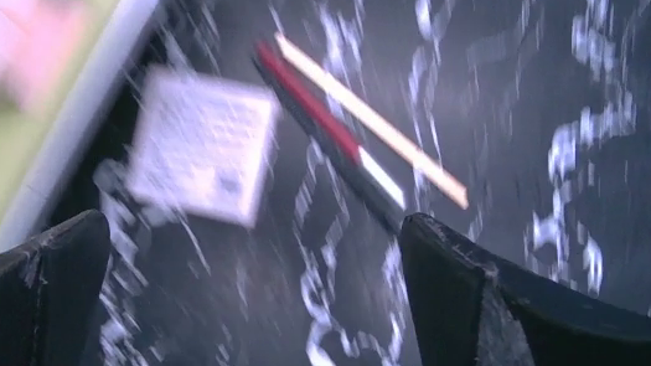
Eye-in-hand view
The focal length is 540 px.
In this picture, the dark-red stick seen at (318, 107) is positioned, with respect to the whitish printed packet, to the right.
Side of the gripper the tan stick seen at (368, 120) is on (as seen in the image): right
